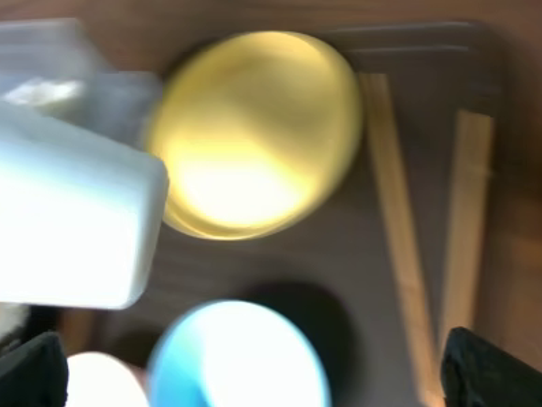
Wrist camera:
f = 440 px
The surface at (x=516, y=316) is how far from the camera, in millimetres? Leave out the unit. 270
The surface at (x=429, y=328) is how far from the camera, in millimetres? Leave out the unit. 282
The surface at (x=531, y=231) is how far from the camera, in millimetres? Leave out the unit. 280
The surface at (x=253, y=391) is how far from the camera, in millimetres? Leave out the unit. 309
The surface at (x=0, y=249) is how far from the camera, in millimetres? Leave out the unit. 125
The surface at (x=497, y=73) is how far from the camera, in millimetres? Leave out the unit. 316
